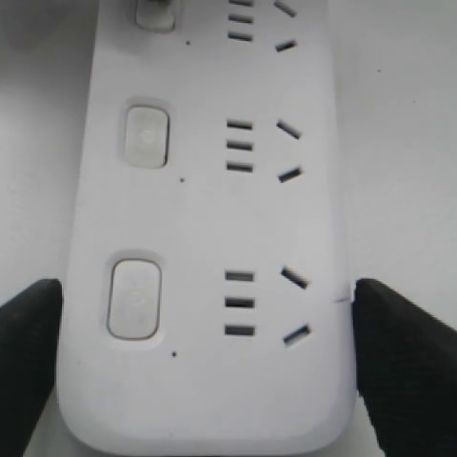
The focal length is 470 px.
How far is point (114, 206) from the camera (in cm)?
11.4
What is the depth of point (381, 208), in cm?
16.0
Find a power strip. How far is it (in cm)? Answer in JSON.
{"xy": [213, 351], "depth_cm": 10.7}
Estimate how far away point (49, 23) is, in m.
0.15
